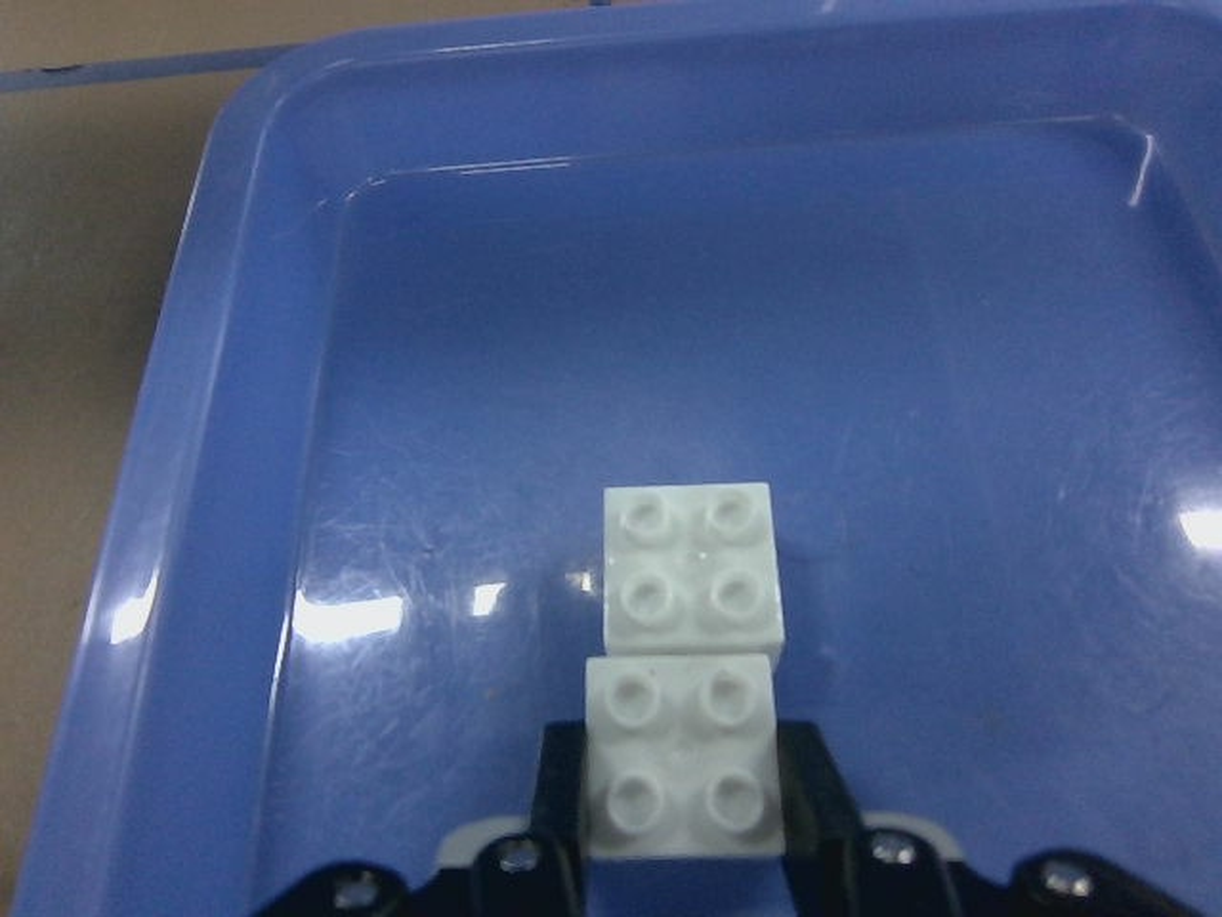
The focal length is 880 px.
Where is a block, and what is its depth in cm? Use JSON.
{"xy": [680, 726], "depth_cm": 14.5}
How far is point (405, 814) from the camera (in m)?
0.162
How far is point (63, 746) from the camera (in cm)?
14.3
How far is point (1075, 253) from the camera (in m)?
0.215
